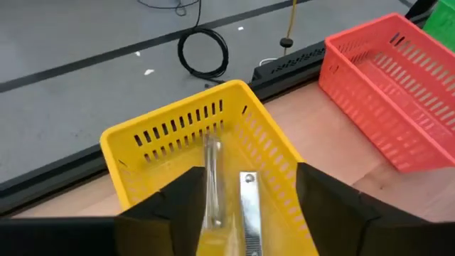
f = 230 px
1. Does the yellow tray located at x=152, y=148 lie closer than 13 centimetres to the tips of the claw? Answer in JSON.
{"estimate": true}
